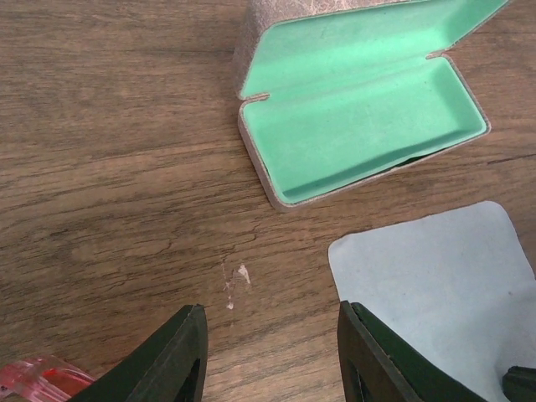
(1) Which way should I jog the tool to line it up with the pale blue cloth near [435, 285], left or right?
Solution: right
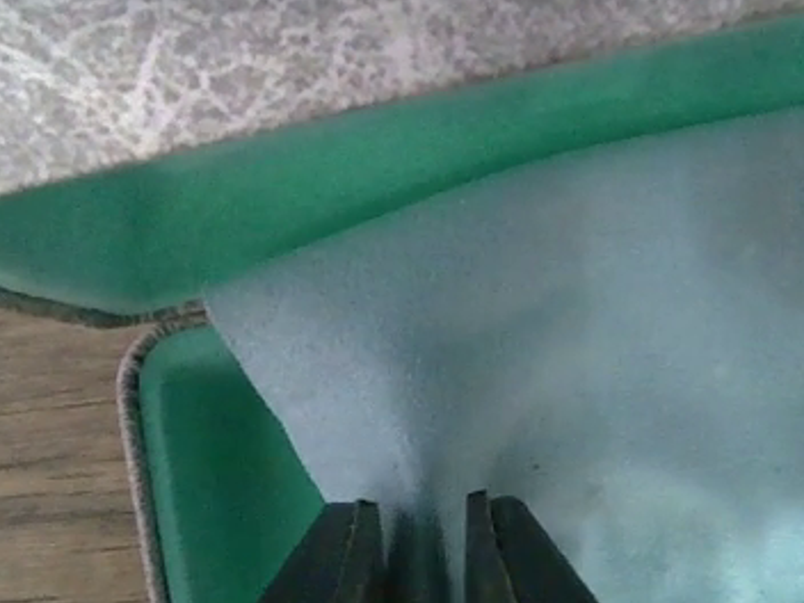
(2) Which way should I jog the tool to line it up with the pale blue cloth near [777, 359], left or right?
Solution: right
